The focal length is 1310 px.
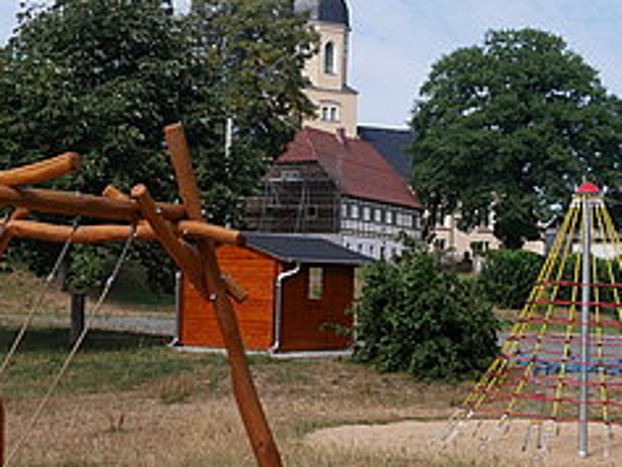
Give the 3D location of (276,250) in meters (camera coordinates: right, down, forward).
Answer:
(-0.66, 0.33, 25.15)

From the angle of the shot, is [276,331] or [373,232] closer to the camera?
[276,331]

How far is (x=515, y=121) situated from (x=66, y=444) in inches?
2078

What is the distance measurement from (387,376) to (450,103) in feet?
150

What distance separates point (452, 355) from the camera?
20927 mm

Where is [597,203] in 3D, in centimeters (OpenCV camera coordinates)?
(294, -30, 1384)

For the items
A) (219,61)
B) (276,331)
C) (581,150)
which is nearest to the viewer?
(276,331)

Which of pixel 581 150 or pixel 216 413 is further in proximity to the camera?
pixel 581 150

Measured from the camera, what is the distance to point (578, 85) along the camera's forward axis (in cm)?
6398

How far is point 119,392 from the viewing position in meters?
19.4

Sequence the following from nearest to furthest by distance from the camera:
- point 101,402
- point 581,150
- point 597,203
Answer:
point 597,203
point 101,402
point 581,150

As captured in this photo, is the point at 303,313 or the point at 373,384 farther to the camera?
the point at 303,313

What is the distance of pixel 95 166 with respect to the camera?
2259cm

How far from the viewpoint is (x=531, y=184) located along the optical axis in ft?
207

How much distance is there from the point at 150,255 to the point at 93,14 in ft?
15.6

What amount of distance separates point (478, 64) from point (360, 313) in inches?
1743

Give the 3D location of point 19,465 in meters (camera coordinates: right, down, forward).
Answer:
(-2.31, 1.84, 10.15)

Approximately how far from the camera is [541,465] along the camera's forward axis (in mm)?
11682

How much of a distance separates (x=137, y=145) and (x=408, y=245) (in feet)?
17.0

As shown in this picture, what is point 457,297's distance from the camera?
2130 cm

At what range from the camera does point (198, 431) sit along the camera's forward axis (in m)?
13.4

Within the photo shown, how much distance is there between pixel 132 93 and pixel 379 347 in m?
6.54

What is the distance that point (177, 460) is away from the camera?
35.4ft
